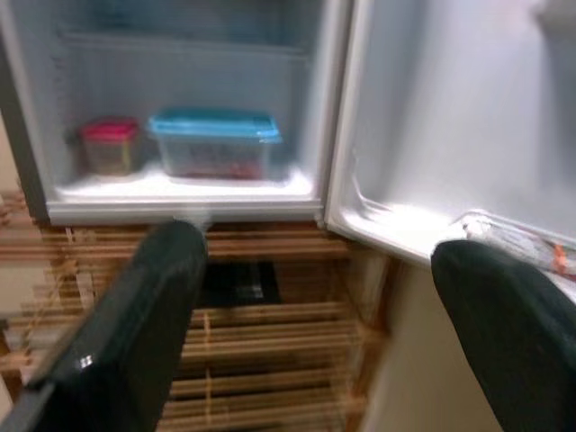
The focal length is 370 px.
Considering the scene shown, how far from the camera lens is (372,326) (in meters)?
0.648

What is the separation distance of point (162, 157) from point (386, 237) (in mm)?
341

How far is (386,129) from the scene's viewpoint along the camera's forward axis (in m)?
0.394

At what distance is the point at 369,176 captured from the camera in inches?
16.11

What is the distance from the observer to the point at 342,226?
41.3 cm

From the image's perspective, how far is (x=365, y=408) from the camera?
2.451 ft

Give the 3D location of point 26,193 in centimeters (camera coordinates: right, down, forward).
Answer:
(-32.7, -2.8, 44.8)

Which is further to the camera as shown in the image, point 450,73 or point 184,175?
point 184,175

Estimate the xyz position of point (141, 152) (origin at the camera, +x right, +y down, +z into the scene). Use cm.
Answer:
(-22.9, -9.6, 55.7)

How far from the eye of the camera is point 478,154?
14.24 inches

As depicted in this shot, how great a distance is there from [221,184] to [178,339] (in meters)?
0.482

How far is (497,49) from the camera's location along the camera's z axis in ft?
1.074

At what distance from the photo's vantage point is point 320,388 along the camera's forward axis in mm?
818

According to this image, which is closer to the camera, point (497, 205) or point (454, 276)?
point (454, 276)

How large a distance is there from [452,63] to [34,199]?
50.4 cm

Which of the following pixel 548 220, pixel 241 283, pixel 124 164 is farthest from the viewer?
pixel 241 283

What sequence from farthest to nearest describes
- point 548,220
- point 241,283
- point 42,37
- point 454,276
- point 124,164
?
point 241,283, point 124,164, point 42,37, point 548,220, point 454,276

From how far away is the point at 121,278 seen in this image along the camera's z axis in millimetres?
69

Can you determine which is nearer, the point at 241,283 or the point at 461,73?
the point at 461,73

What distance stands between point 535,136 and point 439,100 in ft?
0.305

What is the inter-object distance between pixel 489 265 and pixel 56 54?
55.1cm

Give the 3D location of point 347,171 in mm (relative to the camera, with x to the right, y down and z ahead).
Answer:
(60, -47, 389)

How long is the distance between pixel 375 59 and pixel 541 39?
0.448ft
